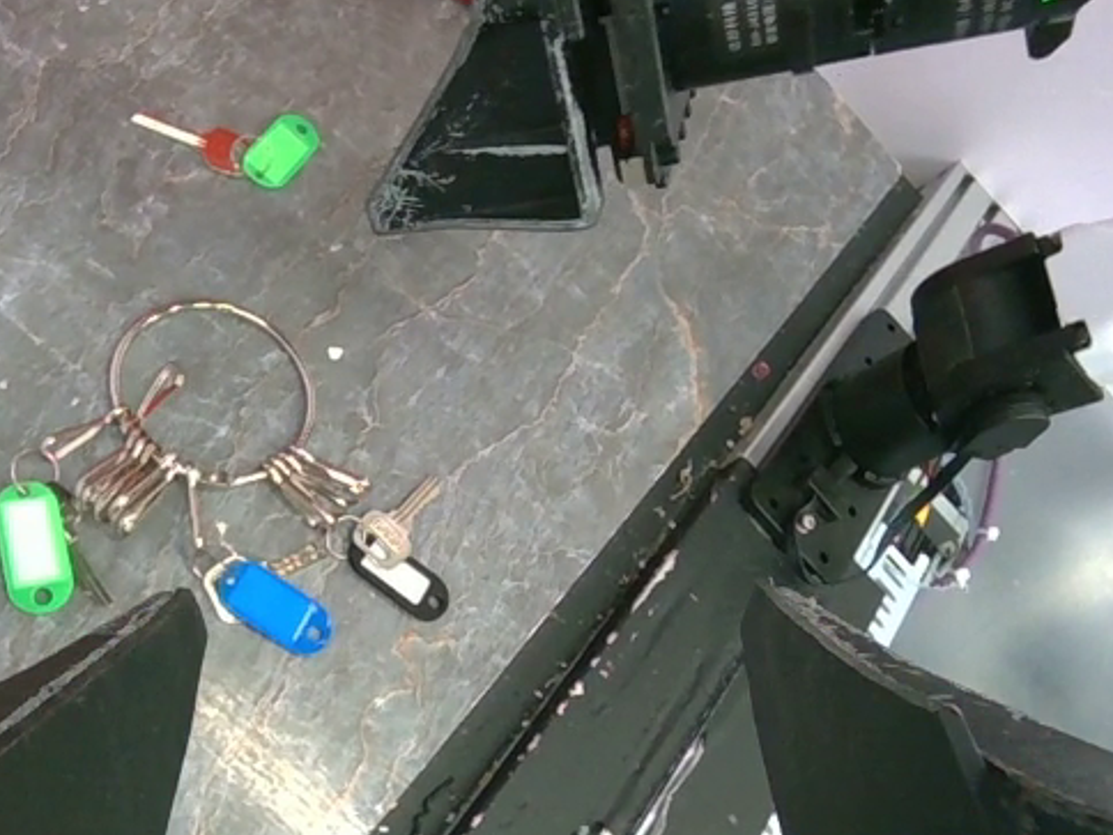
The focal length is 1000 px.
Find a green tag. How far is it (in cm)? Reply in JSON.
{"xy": [33, 539], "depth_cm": 35.3}
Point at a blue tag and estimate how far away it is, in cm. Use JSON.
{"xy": [270, 603], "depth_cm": 38.3}
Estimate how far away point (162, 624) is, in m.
0.13
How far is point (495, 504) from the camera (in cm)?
45.4
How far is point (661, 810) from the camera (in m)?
0.43
